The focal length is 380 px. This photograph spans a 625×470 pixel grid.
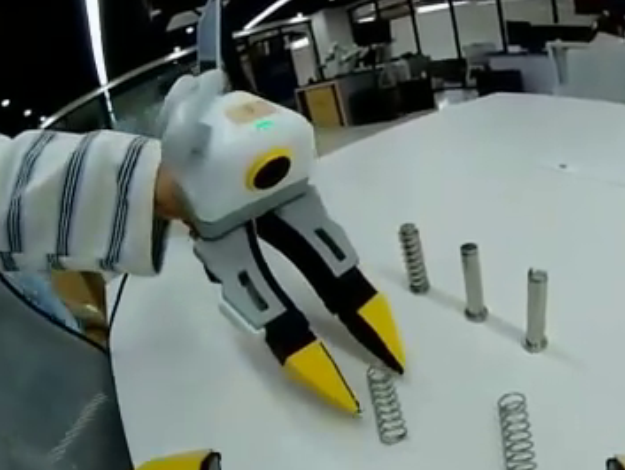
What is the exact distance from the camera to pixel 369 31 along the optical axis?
4.523m

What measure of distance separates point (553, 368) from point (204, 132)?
0.240m

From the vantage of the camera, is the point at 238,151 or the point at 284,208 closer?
the point at 238,151

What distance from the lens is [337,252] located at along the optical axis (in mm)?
233

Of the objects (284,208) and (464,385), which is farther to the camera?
(284,208)

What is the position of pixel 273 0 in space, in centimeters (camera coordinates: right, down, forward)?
(-84.4, -369.4, 511.8)

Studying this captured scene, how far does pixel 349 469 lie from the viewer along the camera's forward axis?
0.177 metres

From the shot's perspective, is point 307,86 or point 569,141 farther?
point 307,86

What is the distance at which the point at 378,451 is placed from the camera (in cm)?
18.1

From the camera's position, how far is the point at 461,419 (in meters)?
0.179

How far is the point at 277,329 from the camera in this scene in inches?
8.04

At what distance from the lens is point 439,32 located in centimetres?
480.5

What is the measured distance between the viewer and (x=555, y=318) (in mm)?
215

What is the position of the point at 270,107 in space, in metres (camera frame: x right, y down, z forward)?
(-0.025, -0.068, 0.192)

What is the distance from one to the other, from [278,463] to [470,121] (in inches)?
31.61

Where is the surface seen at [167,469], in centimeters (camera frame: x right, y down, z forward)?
(-4.5, 6.1, 8.5)

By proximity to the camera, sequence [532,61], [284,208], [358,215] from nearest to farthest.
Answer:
[284,208] < [358,215] < [532,61]

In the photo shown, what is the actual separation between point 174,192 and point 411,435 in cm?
20.8

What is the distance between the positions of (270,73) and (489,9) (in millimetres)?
3366

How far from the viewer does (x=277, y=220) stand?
23.7 centimetres

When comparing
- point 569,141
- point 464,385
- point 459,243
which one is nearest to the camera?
point 464,385

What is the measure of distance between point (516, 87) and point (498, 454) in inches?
186.13

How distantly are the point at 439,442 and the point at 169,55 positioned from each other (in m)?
6.501
